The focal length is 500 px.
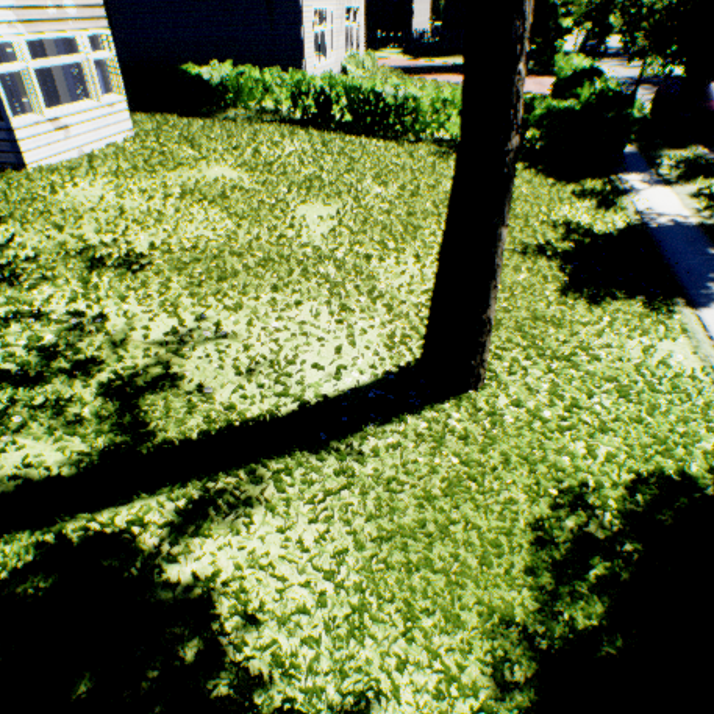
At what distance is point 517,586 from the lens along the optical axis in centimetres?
426

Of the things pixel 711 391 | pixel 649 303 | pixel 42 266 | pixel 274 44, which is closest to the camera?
pixel 711 391

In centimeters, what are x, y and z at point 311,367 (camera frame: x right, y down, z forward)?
(-60, 16, 641)

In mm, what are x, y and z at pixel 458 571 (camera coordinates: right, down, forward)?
(867, 1864, 4291)

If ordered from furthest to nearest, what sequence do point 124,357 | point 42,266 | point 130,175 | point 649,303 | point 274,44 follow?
point 274,44 → point 130,175 → point 649,303 → point 42,266 → point 124,357

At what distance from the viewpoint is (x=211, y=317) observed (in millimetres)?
7077

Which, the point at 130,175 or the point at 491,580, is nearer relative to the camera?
the point at 491,580

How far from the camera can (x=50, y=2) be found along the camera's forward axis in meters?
11.3

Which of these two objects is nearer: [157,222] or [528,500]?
[528,500]

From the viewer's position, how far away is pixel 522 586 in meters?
4.29

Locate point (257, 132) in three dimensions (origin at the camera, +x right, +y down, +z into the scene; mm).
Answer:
(-3278, -7189, 16375)

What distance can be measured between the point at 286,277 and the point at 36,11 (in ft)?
29.3

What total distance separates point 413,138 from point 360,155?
343 cm

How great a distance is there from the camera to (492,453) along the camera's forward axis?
5552 millimetres

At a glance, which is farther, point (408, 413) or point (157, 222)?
point (157, 222)

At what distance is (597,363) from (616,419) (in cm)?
130

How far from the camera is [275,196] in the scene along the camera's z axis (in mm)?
11412

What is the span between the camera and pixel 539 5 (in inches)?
1371

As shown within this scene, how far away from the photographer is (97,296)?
7094 mm

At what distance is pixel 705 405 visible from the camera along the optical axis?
681cm

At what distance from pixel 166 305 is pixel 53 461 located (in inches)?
123

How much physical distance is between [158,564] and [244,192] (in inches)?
361

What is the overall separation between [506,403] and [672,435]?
76.6 inches
